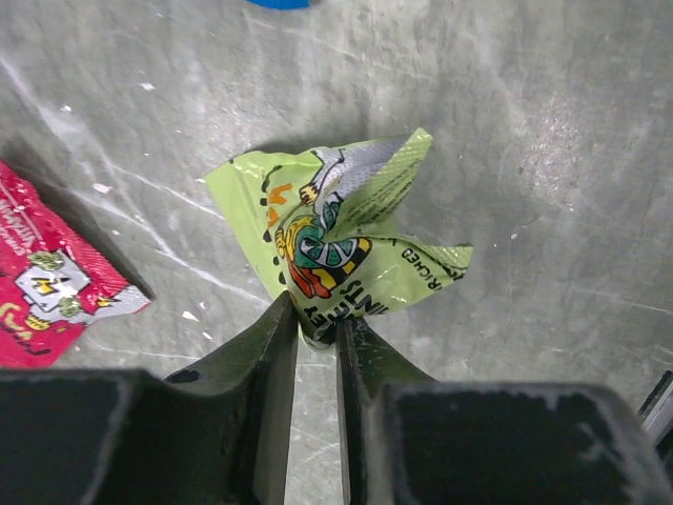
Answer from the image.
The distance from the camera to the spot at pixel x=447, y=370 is 187 mm.
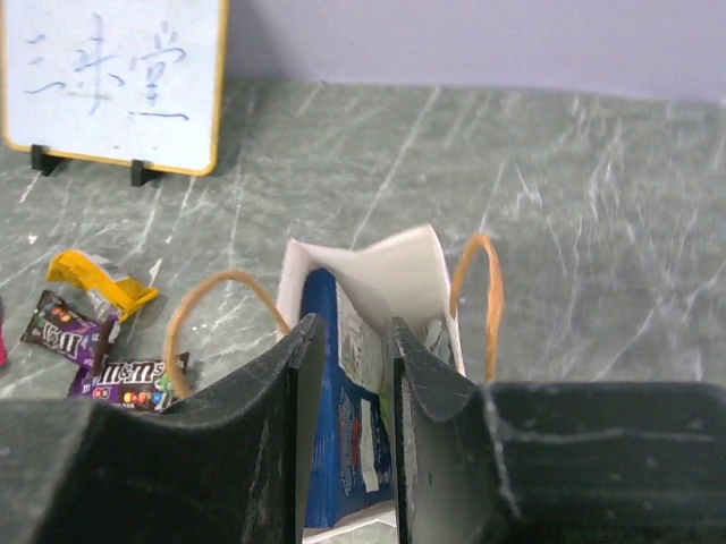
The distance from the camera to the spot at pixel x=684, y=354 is 387 mm.
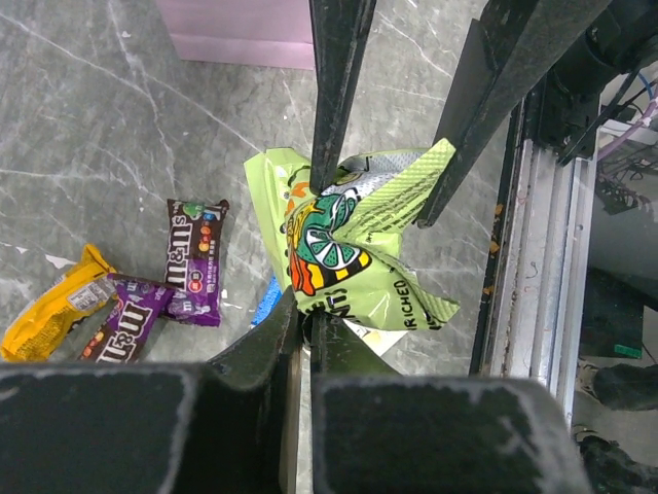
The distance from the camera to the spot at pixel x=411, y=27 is 485 mm.
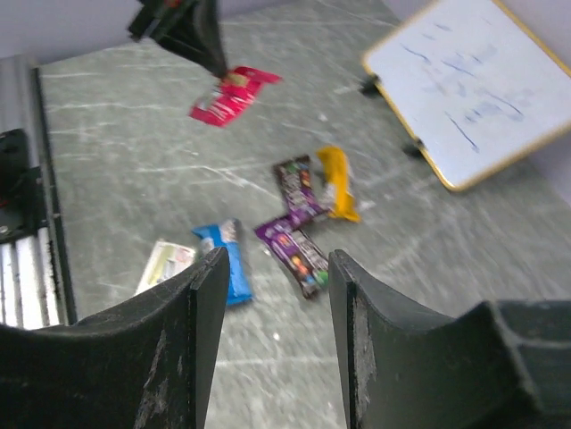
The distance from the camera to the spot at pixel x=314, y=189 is 530 mm.
